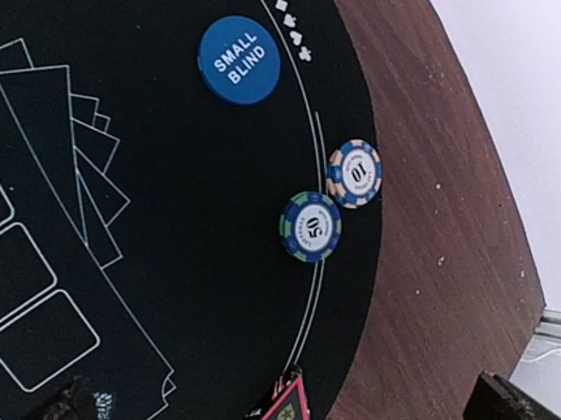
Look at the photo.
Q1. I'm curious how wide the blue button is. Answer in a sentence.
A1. Measured across, the blue button comes to 0.047 meters.

